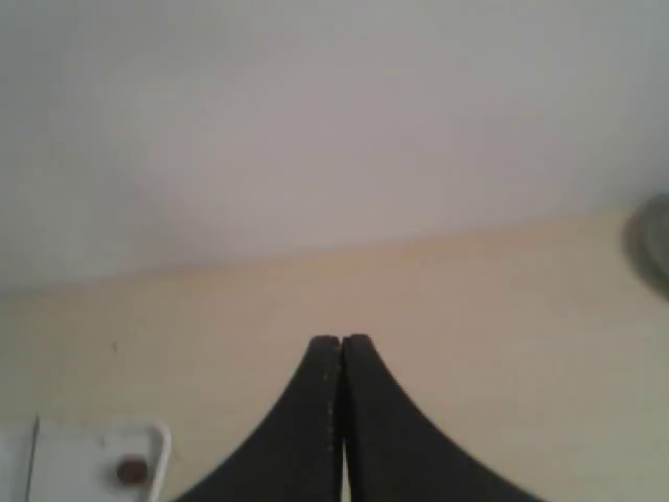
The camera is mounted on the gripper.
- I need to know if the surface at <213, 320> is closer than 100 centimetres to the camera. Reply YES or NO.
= YES
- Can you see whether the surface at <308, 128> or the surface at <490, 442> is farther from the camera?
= surface at <308, 128>
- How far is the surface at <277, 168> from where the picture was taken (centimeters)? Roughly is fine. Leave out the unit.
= 52
